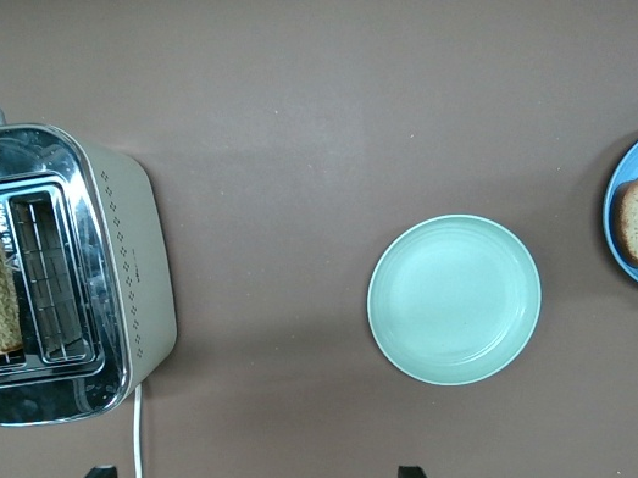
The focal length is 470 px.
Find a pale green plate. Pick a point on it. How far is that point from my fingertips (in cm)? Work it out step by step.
Where the fingertips would meet: at (260, 476), depth ~ 16.4 cm
Pale green plate: at (454, 285), depth ~ 55.5 cm
Ahead = object depth - fingertip depth = 55.5 - 16.4 = 39.1 cm
Right of the fingertips ~ 20.4 cm
Down from the fingertips ~ -7.6 cm
Total distance = sqrt(ahead**2 + right**2 + down**2) = sqrt(39.1**2 + 20.4**2 + (-7.6)**2) = 44.8 cm
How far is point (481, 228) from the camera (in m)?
0.534
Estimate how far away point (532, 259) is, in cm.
55.4
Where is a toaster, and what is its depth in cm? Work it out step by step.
Position in the image: (67, 204)
Edge pixels: (11, 124), (90, 416)
Size in the image = sqrt((90 - 11)**2 + (416 - 124)**2) = 302 px
Actual size ~ 24.4 cm
Distance from the camera = focal length * actual size / size in the image = 470 * 24.4 / 302 = 38.0 cm
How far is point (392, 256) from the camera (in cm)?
54.5
